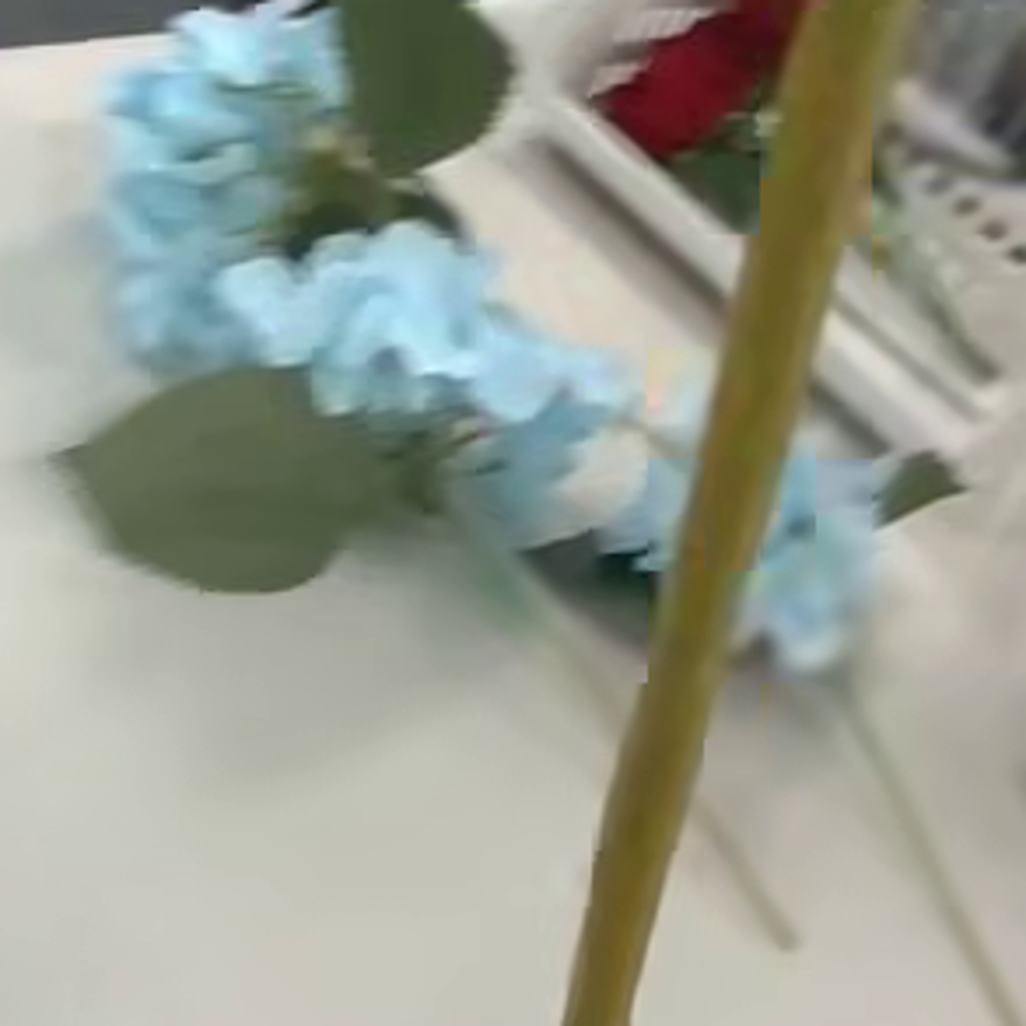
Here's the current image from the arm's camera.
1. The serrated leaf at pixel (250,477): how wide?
7.8cm
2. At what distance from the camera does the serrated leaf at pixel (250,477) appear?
44.4cm
